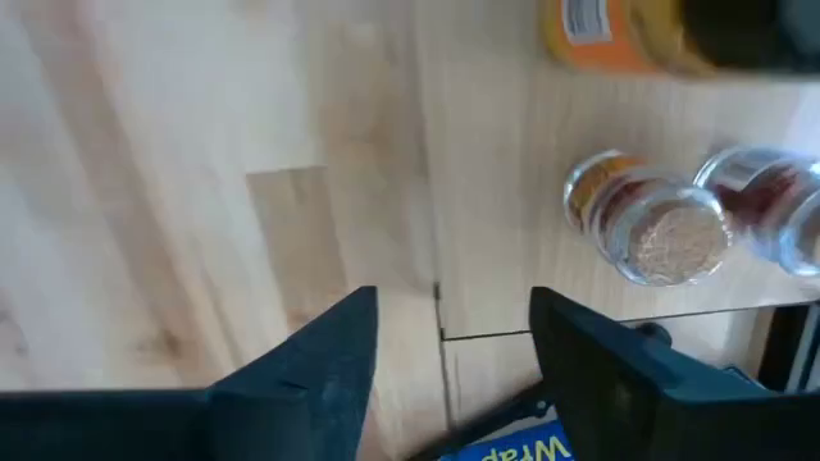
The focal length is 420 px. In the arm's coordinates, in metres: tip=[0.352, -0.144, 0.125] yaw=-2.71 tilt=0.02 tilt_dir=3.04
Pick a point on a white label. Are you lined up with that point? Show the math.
White label: at (587, 23)
Spot straight below the gripper: (438, 204)
Error right in the picture ~ 0.040 m
Error up in the picture ~ 0.070 m
Picture right, in the arm's axes = (cos(yaw), sin(yaw)) = (cos(-2.71), sin(-2.71)) = (-0.908, -0.418)
Picture up, in the arm's axes = (-sin(yaw), cos(yaw)) = (0.418, -0.908)
Move = error right * picture right + error up * picture up = 0.040 * (-0.908, -0.418) + 0.070 * (0.418, -0.908) = (-0.007, -0.080) m
Goal = tip + move = (0.352, -0.144) + (-0.007, -0.080) = (0.345, -0.224) m
Length of the move = sqrt((-0.007)**2 + (-0.080)**2) = 0.080 m
Lined up (within 0.02 m)? 0.080 >= 0.02, so no
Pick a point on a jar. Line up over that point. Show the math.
Jar: at (654, 222)
Spot straight below the gripper: (438, 204)
Error right in the picture ~ 0.067 m
Error up in the picture ~ 0.011 m, ignoring height (the point only appears below the landing spot because of the viewpoint)
Picture right, in the arm's axes = (cos(yaw), sin(yaw)) = (cos(-2.71), sin(-2.71)) = (-0.908, -0.418)
Picture up, in the arm's axes = (-sin(yaw), cos(yaw)) = (0.418, -0.908)
Move = error right * picture right + error up * picture up = 0.067 * (-0.908, -0.418) + 0.011 * (0.418, -0.908) = (-0.056, -0.038) m
Goal = tip + move = (0.352, -0.144) + (-0.056, -0.038) = (0.296, -0.182) m
Length of the move = sqrt((-0.056)**2 + (-0.038)**2) = 0.068 m
Already lined up (within 0.02 m)? 0.068 >= 0.02, so no
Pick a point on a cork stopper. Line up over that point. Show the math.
Cork stopper: at (679, 237)
Spot straight below the gripper: (438, 204)
Error right in the picture ~ 0.075 m
Error up in the picture ~ 0.006 m, ignoring height (the point only appears below the landing spot because of the viewpoint)
Picture right, in the arm's axes = (cos(yaw), sin(yaw)) = (cos(-2.71), sin(-2.71)) = (-0.908, -0.418)
Picture up, in the arm's axes = (-sin(yaw), cos(yaw)) = (0.418, -0.908)
Move = error right * picture right + error up * picture up = 0.075 * (-0.908, -0.418) + 0.006 * (0.418, -0.908) = (-0.066, -0.037) m
Goal = tip + move = (0.352, -0.144) + (-0.066, -0.037) = (0.286, -0.181) m
Length of the move = sqrt((-0.066)**2 + (-0.037)**2) = 0.076 m
Already lined up (within 0.02 m)? 0.076 >= 0.02, so no
